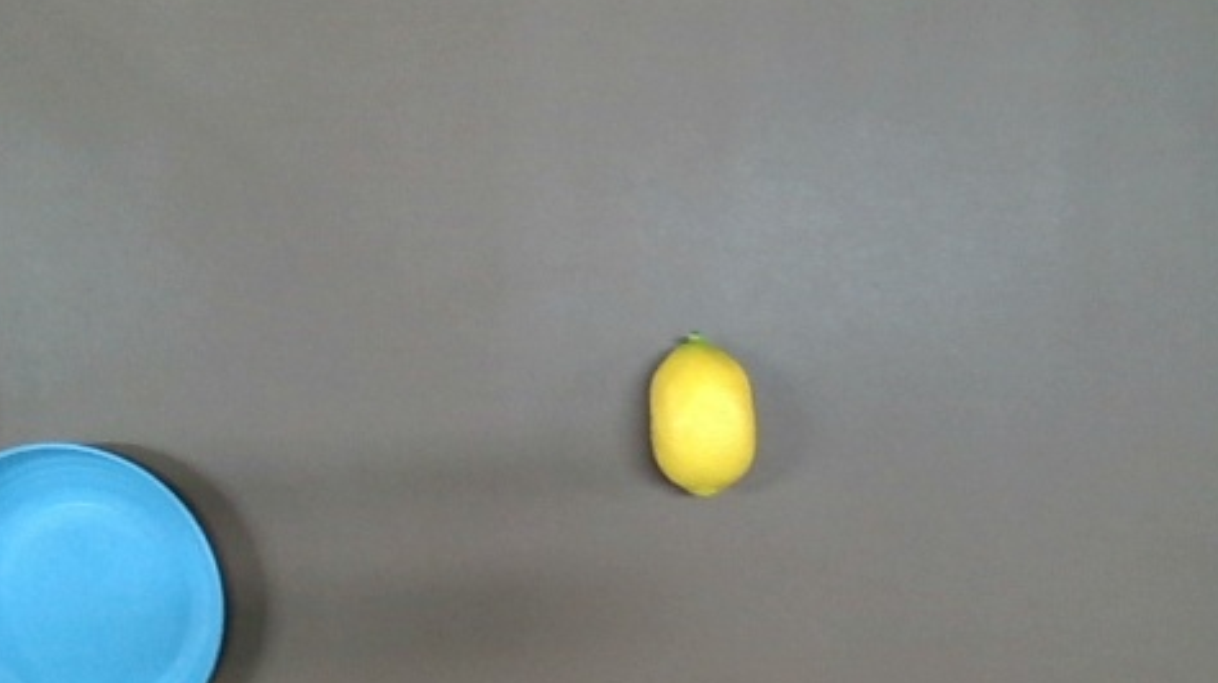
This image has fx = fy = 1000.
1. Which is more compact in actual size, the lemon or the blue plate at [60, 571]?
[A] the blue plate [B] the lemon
B
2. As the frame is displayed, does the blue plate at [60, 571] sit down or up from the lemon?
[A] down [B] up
A
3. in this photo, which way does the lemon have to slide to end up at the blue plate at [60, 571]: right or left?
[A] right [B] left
B
